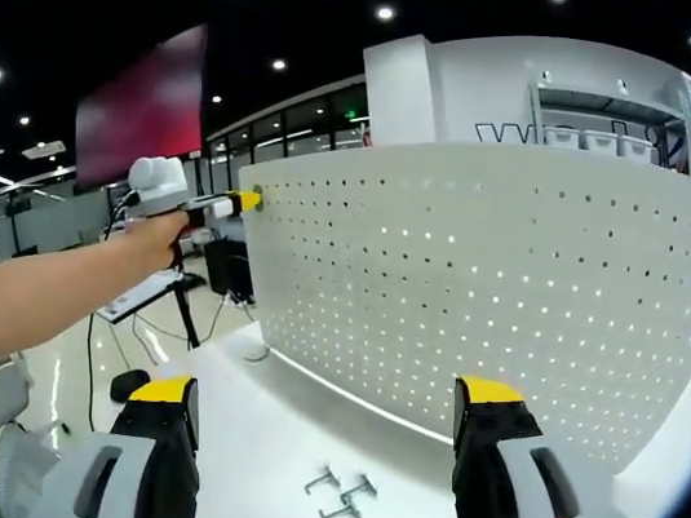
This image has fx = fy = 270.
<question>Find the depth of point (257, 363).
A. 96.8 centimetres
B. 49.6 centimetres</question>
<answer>B</answer>
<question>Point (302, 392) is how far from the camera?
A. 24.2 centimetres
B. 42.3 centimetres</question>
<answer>B</answer>
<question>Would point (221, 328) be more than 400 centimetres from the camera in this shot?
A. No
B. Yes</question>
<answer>A</answer>
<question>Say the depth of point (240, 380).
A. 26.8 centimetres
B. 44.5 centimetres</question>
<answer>B</answer>
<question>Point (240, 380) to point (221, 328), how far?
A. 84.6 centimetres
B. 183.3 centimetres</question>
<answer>B</answer>
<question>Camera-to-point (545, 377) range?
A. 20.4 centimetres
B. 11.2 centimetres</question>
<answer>A</answer>
